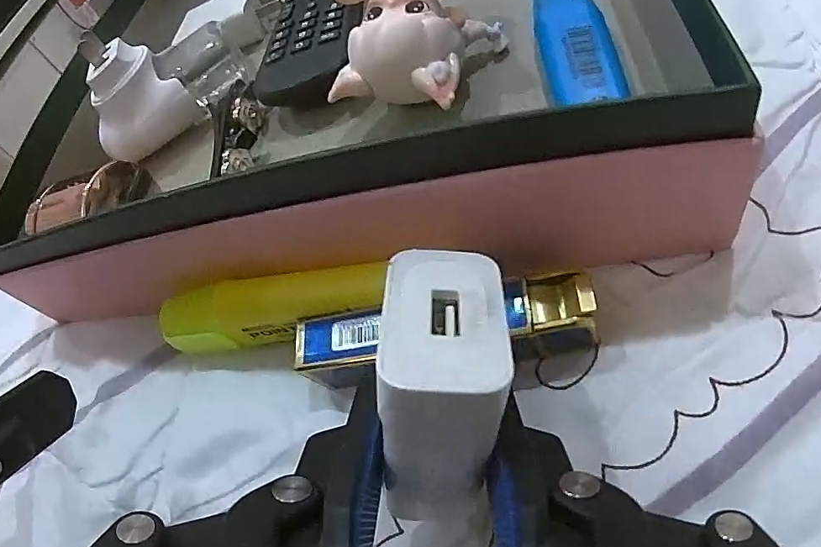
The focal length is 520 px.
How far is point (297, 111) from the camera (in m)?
0.208
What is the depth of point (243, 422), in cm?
15.0
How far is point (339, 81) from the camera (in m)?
0.173
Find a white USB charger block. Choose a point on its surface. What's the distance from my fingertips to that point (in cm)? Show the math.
Where the fingertips would meet: at (434, 405), depth ~ 12.9 cm
White USB charger block: at (446, 362), depth ~ 8.3 cm
Ahead = object depth - fingertip depth = 8.3 - 12.9 = -4.6 cm
Right of the fingertips ~ 0.1 cm
Down from the fingertips ~ -2.0 cm
Distance = sqrt(ahead**2 + right**2 + down**2) = sqrt((-4.6)**2 + 0.1**2 + (-2.0)**2) = 5.0 cm
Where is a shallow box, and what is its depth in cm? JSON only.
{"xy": [530, 184], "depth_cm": 11.1}
